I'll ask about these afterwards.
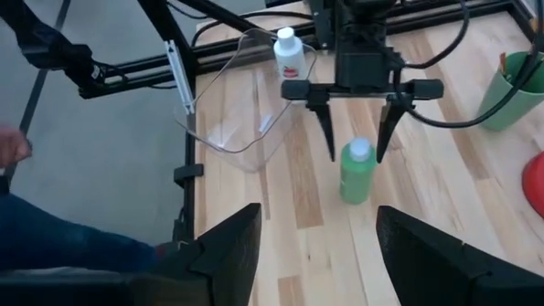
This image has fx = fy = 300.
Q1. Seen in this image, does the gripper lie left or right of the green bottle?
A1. left

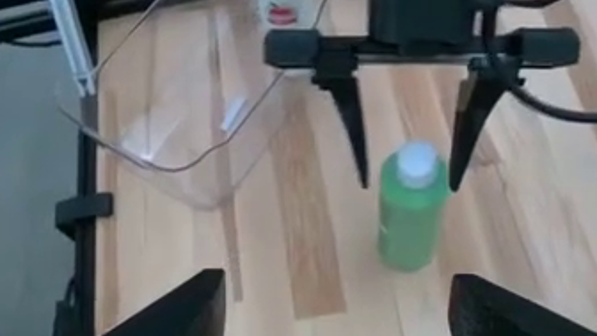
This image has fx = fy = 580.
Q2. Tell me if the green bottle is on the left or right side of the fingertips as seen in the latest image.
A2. right

